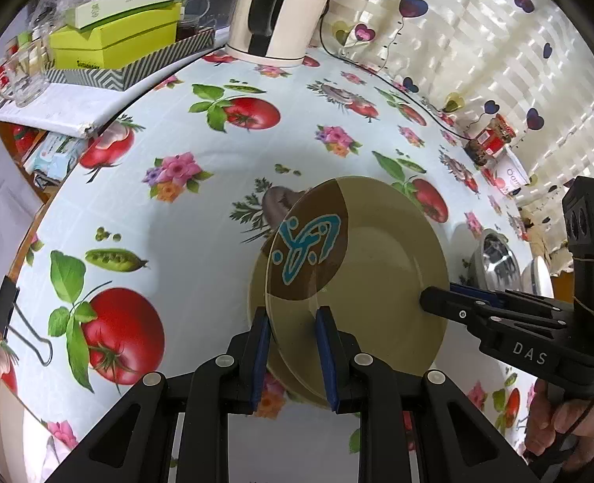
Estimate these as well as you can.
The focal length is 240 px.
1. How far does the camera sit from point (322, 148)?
0.248m
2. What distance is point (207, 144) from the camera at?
0.205m
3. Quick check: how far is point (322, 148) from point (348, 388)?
0.234m
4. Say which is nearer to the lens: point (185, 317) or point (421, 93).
point (185, 317)
